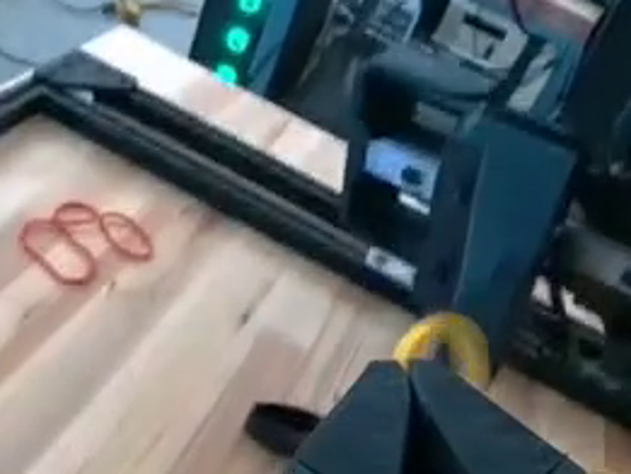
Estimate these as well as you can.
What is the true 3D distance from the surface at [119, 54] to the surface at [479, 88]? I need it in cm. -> Estimated: 59 cm.
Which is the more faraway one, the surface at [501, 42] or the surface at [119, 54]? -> the surface at [501, 42]
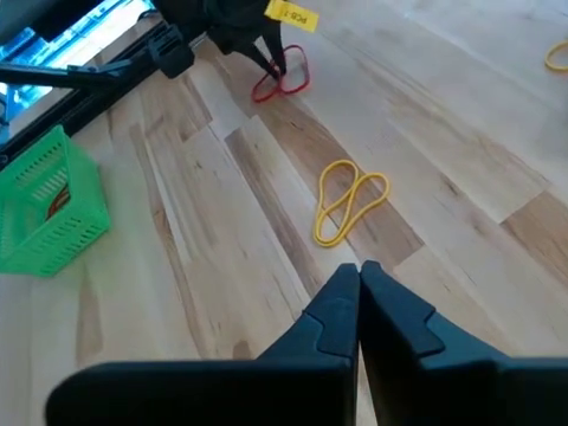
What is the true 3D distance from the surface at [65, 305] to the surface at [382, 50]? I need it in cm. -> Estimated: 40 cm.
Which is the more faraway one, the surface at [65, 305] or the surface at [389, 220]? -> the surface at [65, 305]
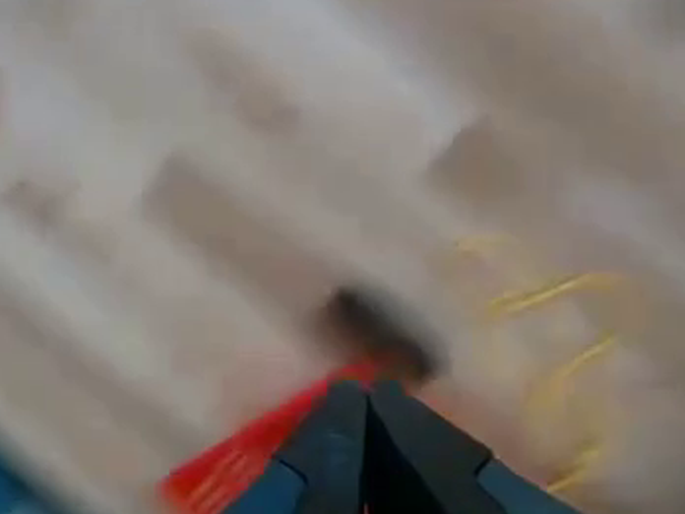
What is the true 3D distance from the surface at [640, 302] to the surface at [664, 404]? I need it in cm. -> Estimated: 5 cm.
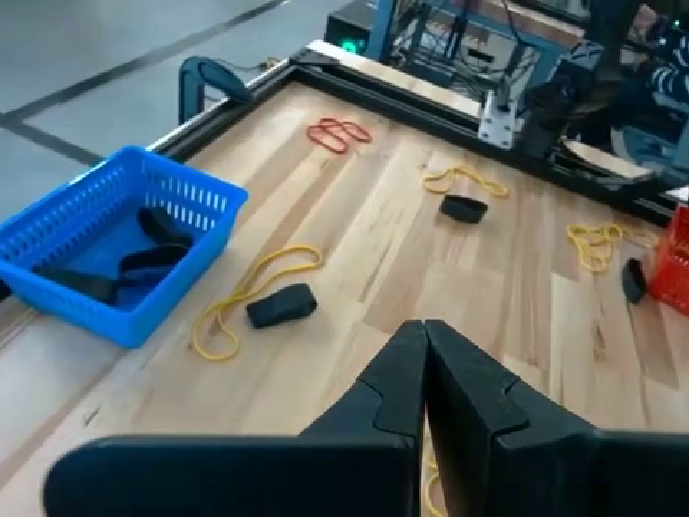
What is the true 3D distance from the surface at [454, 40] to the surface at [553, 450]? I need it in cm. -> Estimated: 289 cm.
